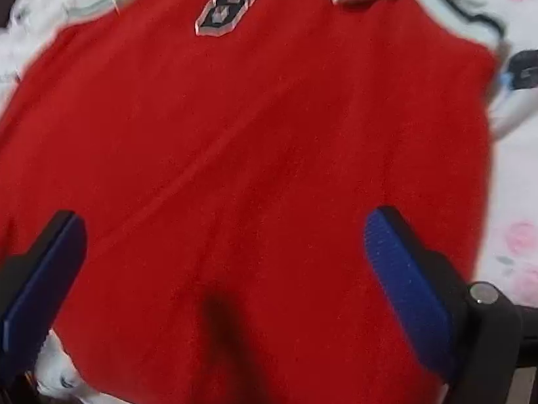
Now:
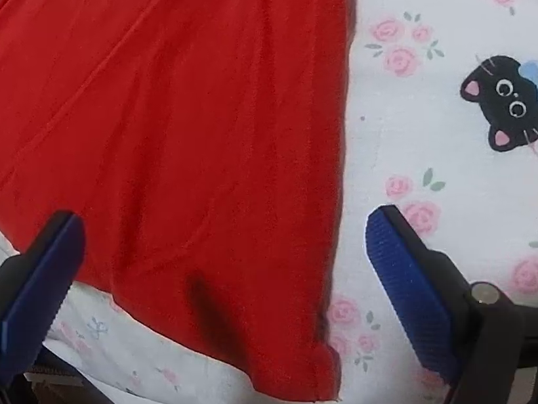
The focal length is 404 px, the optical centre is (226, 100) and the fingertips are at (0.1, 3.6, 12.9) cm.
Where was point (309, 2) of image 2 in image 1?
[444, 171]
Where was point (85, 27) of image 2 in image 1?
[155, 125]
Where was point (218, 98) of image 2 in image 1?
[319, 276]
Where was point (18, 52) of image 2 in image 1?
[73, 131]
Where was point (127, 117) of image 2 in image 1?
[203, 267]
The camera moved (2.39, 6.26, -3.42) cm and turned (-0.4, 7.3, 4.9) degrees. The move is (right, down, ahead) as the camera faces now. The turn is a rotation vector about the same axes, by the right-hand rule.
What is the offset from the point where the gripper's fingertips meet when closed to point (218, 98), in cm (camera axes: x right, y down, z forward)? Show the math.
Match in image 1: (319, 276)
Lens distortion: too large to triangulate
Depth ≈ 17.1 cm
Right of the camera = (x - centre x) × depth / focal length = (218 - 226) × 17.1 / 404 = -0.3 cm
Down from the camera = (y - centre y) × depth / focal length = (98 - 100) × 17.1 / 404 = -0.1 cm
From the fingertips = (right, down, depth) - fingertips = (-0.3, -0.1, 17.1) - (0.1, 3.6, 12.9) = (-0.4, -3.7, 4.2) cm
Between the fingers? no
